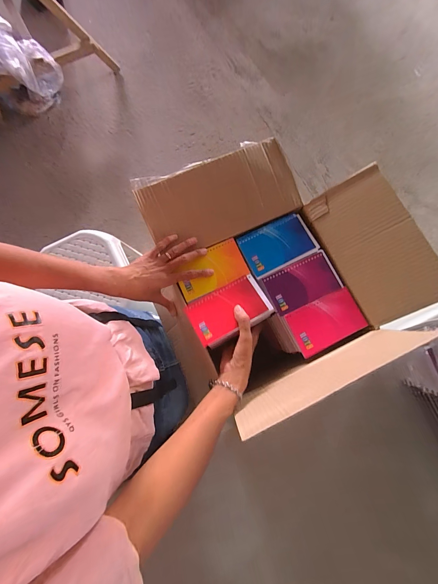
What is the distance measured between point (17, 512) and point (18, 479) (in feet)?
0.06

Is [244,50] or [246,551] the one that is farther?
[244,50]

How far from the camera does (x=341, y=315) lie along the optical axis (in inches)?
19.38

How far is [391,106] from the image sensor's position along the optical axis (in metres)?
1.44

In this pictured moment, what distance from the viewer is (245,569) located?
1.458 feet

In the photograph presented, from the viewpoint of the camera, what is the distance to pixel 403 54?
1.47 metres

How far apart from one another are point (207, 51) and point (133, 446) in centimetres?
198.1

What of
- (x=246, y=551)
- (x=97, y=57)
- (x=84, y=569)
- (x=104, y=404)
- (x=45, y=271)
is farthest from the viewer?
(x=97, y=57)

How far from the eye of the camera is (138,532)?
279 millimetres

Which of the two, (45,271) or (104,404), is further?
(45,271)

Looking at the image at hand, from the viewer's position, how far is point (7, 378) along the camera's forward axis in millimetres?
204

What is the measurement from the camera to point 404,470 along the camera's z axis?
44.3cm

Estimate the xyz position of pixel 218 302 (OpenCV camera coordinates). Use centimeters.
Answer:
(-0.1, 1.8, 48.1)

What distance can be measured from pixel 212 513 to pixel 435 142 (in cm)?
187.2

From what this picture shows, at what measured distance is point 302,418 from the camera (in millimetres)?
504

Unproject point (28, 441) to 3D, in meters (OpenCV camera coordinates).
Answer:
(-0.144, 0.113, 0.202)

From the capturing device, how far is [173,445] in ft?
1.18

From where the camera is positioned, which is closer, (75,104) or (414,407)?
(414,407)

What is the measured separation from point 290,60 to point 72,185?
1.44 m

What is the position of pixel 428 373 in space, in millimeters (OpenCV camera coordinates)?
(329, 129, 420)

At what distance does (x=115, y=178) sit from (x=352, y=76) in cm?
142.7

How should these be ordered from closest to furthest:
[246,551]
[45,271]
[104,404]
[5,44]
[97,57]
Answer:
[104,404] < [45,271] < [246,551] < [5,44] < [97,57]

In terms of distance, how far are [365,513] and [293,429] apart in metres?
0.16
